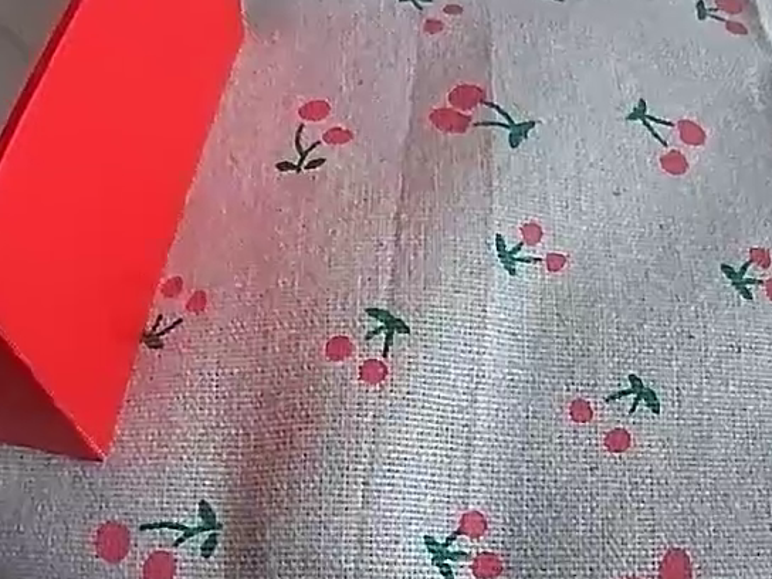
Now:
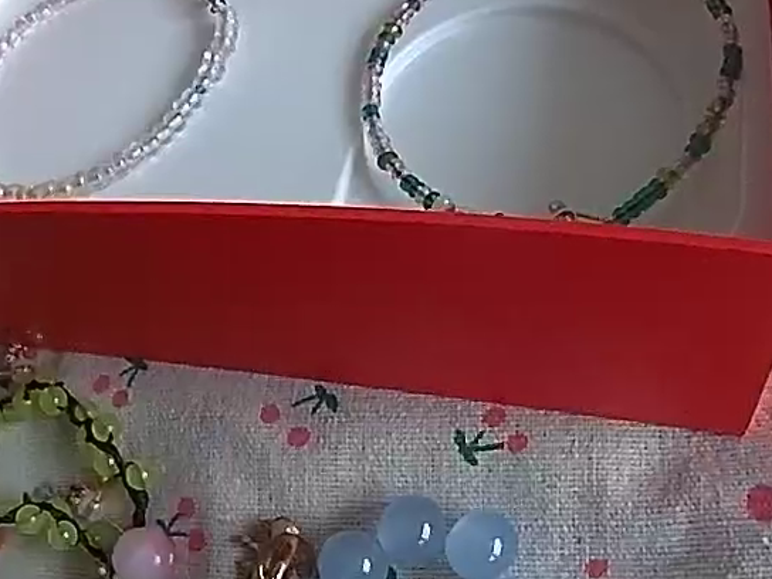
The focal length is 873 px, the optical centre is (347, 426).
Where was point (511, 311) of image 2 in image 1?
out of view
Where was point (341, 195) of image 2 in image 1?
out of view
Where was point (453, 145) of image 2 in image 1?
out of view
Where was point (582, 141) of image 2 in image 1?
out of view
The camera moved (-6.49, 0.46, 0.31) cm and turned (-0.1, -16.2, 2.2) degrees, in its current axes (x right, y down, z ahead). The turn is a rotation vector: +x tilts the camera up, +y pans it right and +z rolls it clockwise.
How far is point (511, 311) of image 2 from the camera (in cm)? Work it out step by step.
Same point in image 1: out of view, so can't triangulate
Depth by eye ≈ 11.4 cm
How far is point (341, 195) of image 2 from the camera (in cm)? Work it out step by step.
Same point in image 1: out of view, so can't triangulate
Depth by eye ≈ 13.1 cm
